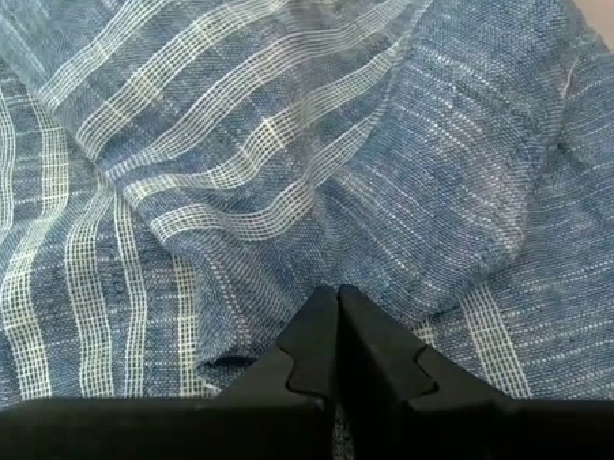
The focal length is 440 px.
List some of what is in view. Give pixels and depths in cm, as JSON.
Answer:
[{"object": "striped garment", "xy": [326, 276], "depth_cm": 10.9}]

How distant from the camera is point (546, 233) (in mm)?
122

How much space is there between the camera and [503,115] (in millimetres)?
113

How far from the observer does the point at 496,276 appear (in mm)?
115

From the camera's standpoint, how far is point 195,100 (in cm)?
11.2

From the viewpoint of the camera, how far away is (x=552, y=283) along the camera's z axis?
11.5 cm

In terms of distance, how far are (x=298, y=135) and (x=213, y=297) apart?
0.156ft

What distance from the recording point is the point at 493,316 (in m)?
0.110

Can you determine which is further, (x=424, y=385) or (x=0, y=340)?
(x=0, y=340)

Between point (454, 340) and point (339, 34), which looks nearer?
point (454, 340)

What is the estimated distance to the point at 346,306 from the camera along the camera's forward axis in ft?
0.301

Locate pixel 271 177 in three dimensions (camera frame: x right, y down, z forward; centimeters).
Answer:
(-0.9, -1.3, 10.9)

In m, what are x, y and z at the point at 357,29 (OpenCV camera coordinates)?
(0.017, -0.069, 0.152)

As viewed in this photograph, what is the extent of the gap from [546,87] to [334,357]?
9.3cm

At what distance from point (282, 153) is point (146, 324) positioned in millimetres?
53

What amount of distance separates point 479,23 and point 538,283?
0.071m

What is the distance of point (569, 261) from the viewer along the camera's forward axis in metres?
0.118
